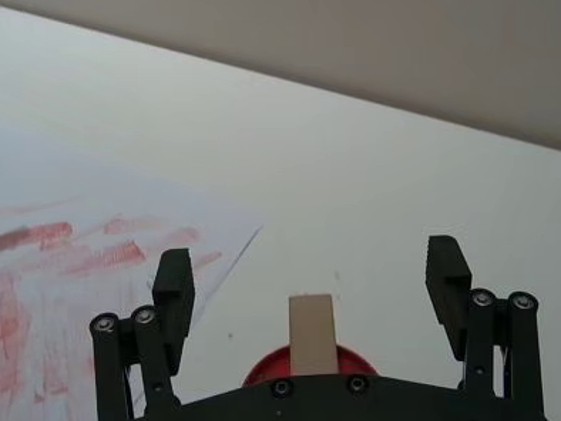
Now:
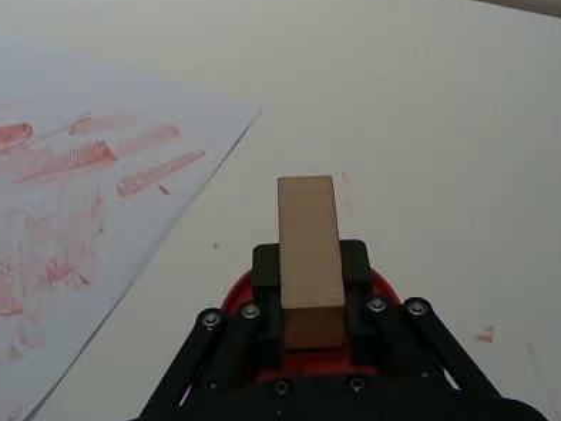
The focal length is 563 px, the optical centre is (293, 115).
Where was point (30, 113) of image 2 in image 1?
[69, 212]
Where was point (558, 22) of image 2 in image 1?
[520, 144]
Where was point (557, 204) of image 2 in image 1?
hidden
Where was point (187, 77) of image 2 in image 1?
[204, 184]
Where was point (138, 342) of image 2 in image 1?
out of view
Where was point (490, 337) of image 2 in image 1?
out of view
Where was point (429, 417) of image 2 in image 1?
on the gripper
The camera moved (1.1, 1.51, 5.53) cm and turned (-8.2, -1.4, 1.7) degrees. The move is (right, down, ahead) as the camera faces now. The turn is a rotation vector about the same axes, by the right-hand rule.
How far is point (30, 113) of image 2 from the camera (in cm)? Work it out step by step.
In image 1: (69, 212)
Lens distortion: small
Corrected for the turn = (69, 212) rotated by (8.2, 1.4, -1.7) degrees = (90, 136)
Parallax in x = 90 - 30 = 60 px
Pixels from centre = 90 - 293 = -203 px
Depth = (focal length × move right - pixels from centre × move ahead) / parallax = (563 × 1.1 - (-203) × 5.53) / 60 = (619.3 - (-1122.59)) / 60 = 1741.89 / 60 = 29.0 cm
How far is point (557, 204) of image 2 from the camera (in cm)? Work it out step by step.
In image 1: hidden, so can't triangulate
Depth ≈ 24.2 cm
